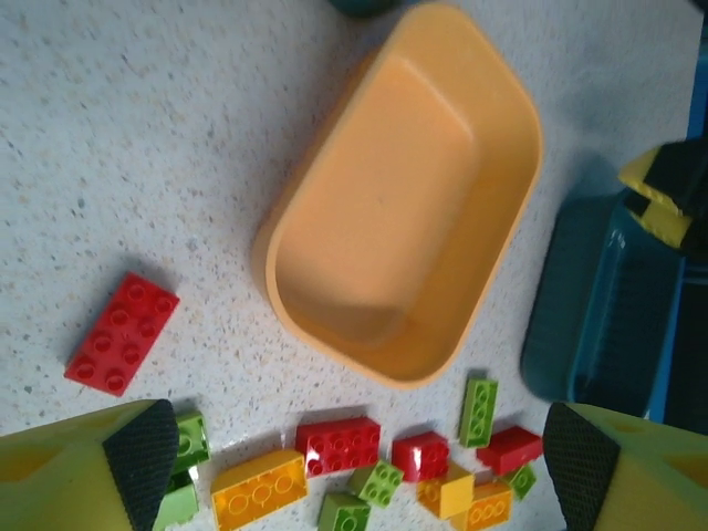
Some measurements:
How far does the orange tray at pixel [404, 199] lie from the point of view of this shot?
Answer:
Approximately 13.8 in.
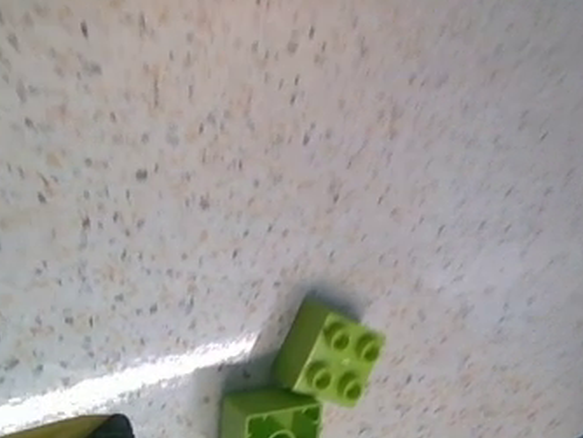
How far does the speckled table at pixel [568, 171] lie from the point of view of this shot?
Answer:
Approximately 13.3 in.
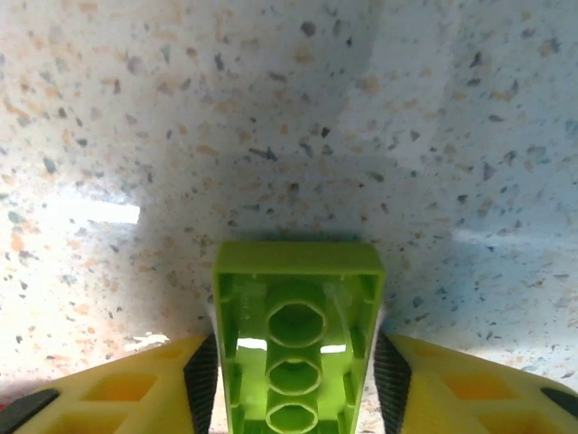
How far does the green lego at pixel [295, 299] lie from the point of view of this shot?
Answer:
Approximately 2.7 in.
